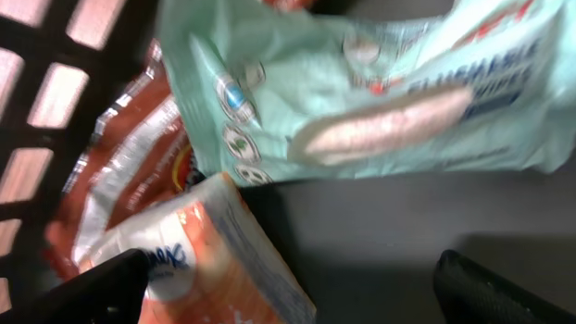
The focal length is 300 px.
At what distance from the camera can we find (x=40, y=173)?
0.397 ft

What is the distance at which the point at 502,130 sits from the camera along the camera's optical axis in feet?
0.272

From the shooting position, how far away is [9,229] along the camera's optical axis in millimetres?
124

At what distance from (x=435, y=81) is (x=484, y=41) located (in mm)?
13

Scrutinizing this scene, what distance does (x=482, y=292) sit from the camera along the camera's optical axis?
7.3cm

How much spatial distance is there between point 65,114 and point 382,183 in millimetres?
126

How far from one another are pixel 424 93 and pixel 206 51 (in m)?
0.056

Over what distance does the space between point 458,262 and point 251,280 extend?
0.203 ft

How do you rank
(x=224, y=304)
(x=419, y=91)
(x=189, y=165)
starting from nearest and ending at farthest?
(x=419, y=91), (x=224, y=304), (x=189, y=165)

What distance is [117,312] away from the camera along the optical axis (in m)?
0.084

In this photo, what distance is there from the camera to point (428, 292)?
0.121 metres

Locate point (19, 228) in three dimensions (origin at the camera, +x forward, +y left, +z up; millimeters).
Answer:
(127, 114, -28)

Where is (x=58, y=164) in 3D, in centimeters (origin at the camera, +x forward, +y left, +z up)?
(12.4, 9.5, -0.1)

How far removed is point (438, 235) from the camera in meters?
0.117

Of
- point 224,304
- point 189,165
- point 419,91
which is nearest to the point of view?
point 419,91

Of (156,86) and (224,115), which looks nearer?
(224,115)

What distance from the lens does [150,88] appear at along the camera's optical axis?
0.112 metres

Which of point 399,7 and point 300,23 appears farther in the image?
point 399,7

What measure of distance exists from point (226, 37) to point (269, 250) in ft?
0.252

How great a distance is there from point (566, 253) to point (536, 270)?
1.2 cm

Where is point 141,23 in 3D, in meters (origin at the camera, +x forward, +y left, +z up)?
(0.116, 0.057, 0.054)

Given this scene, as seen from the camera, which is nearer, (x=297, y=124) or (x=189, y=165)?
(x=297, y=124)

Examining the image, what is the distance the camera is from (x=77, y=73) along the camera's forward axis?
10.9 cm
